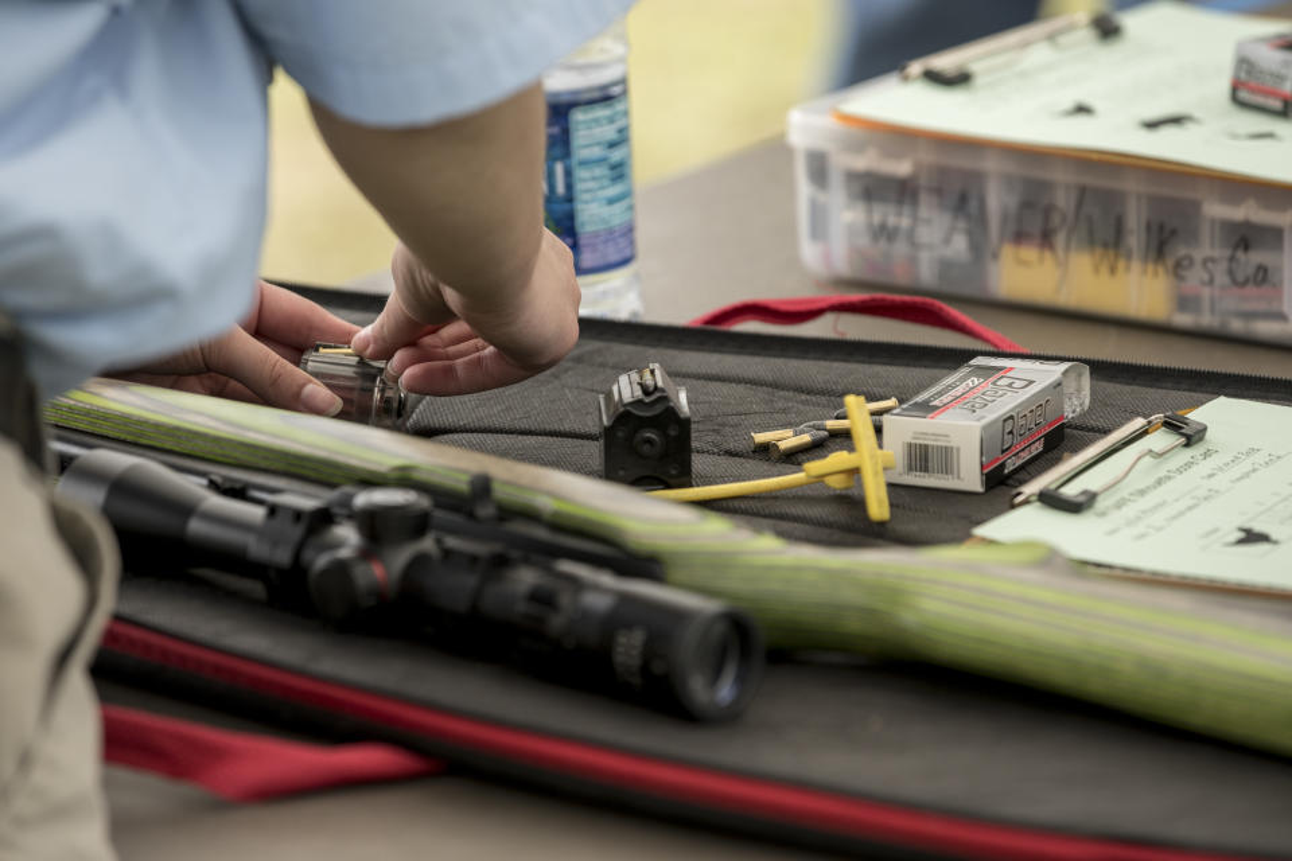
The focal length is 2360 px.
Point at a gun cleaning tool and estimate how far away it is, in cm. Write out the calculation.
Pixel: (822, 470)
Endpoints: (653, 494), (892, 456)
Size in the image = √((892 - 653)² + (494 - 456)²) = 242 px
Actual size ≈ 10.2 cm
Depth = focal length × actual size / size in the image = 2360 × 10.2 / 242 = 99.5 cm
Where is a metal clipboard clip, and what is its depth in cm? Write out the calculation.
Pixel: (1003, 45)
Endpoints: (901, 74), (1116, 18)
Size in the image = √((1116 - 901)² + (74 - 18)²) = 222 px
Actual size ≈ 13.5 cm
Depth = focal length × actual size / size in the image = 2360 × 13.5 / 222 = 143.5 cm
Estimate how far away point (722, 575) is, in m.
0.872
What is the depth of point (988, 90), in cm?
137.2
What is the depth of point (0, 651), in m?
0.762
